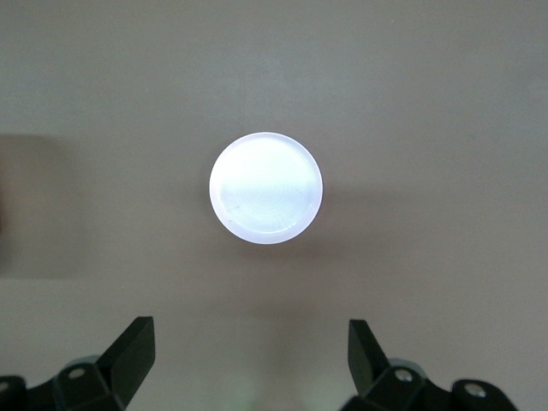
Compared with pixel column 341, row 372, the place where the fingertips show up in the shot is higher.
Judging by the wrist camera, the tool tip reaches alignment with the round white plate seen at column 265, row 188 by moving up.
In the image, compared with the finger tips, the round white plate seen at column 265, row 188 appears higher.
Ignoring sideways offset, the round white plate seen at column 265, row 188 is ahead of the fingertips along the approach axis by 39.7cm.
